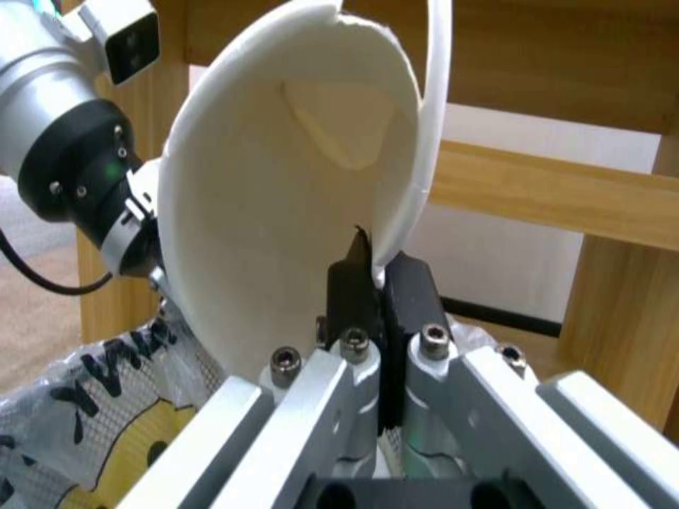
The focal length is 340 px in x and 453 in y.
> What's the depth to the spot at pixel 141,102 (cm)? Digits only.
84.5
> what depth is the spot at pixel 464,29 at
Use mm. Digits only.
820
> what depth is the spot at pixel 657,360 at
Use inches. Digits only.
25.5
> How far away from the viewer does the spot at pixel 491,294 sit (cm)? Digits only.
126.6
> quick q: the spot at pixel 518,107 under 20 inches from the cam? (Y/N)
N
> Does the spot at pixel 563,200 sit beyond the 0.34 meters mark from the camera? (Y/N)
Y
